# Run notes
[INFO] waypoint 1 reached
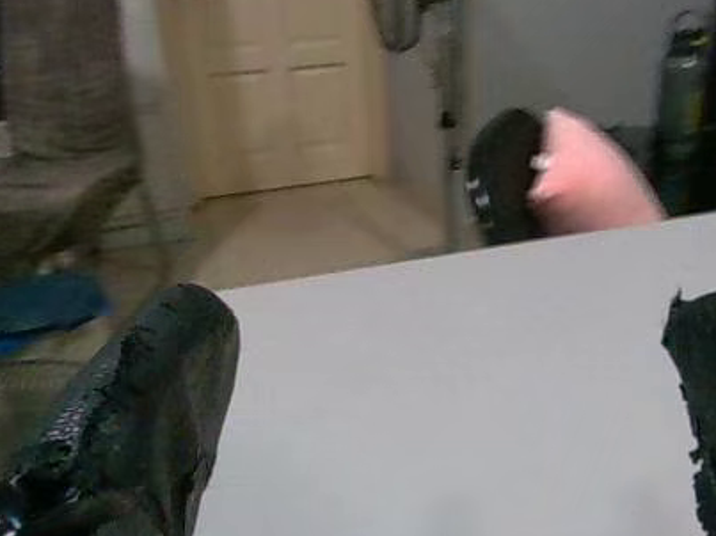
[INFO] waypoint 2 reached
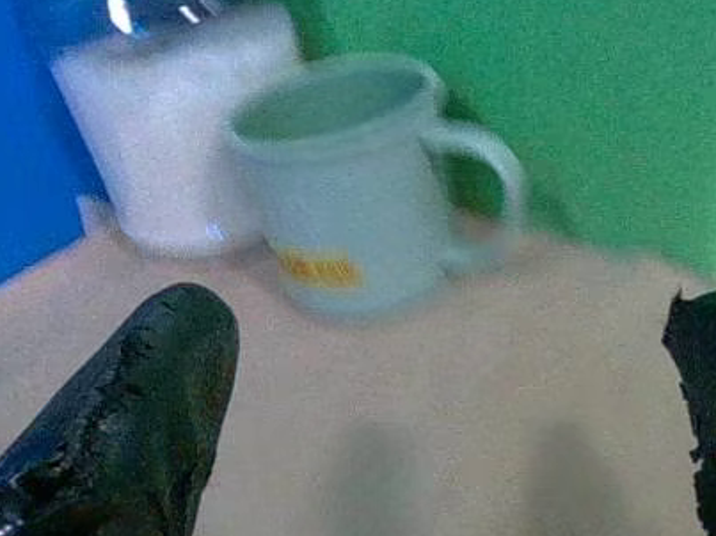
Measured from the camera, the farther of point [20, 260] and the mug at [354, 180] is point [20, 260].
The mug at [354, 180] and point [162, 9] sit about twelve centimetres from each other.
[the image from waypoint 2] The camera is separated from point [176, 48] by thirty-one centimetres.
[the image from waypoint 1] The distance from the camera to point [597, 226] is eighty-five centimetres.
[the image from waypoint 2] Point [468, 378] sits twenty-five centimetres from the camera.
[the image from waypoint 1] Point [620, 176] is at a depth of eighty-eight centimetres.
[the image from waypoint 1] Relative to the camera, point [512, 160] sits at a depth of eighty-seven centimetres.
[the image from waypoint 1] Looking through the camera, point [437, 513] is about thirty-two centimetres away.
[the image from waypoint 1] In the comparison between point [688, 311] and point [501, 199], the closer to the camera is point [688, 311].
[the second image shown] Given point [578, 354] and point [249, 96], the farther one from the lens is point [249, 96].
